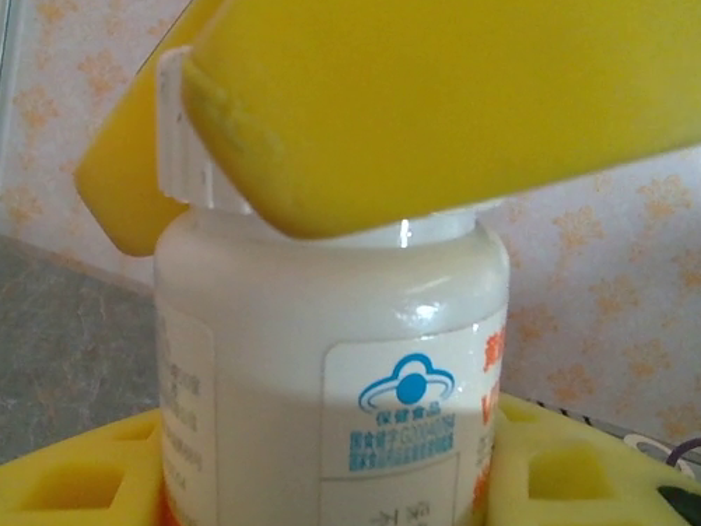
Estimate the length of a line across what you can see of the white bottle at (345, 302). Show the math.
Physical size ≈ 4.0 cm
Opposite edges: (156, 302), (507, 302)
Apparent size = 507 − 156 = 351 px
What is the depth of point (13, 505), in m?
0.060
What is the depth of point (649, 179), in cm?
59.7
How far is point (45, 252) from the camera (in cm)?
69.1
